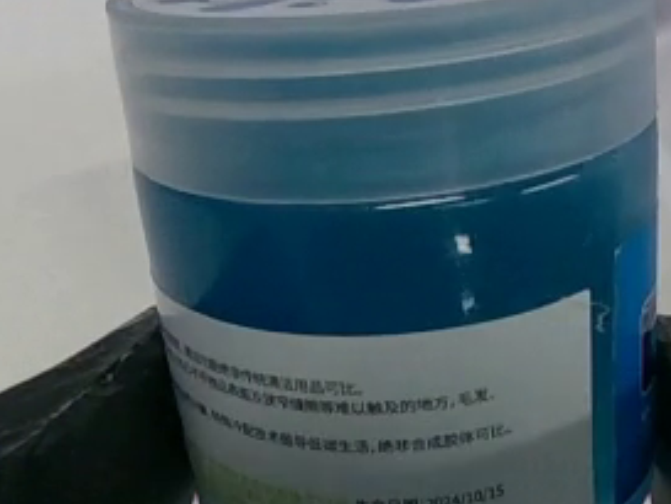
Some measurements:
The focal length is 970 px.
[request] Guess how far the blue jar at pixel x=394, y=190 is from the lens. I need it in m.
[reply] approximately 0.101m
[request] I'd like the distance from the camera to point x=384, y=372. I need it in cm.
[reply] approximately 10.7cm
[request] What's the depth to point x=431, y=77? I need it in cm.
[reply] approximately 9.8cm
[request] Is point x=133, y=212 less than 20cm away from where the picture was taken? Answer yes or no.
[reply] no
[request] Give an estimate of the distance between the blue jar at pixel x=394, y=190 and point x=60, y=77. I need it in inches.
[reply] approximately 16.7in
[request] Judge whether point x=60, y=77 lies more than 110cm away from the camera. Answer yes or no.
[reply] no
